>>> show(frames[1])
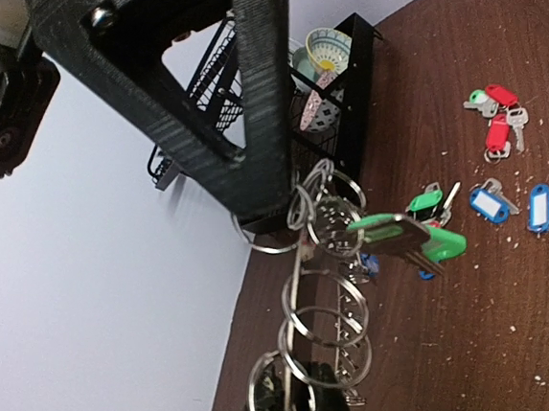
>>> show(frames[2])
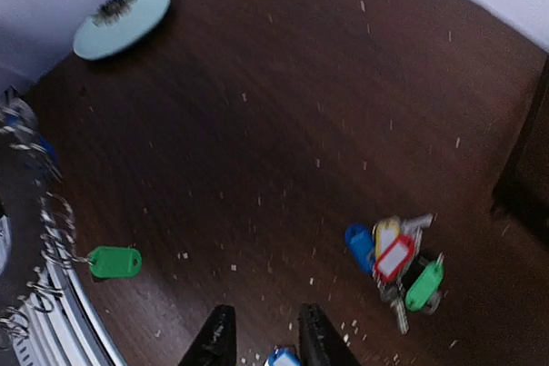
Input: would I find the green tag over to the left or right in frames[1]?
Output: right
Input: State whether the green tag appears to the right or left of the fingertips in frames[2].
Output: right
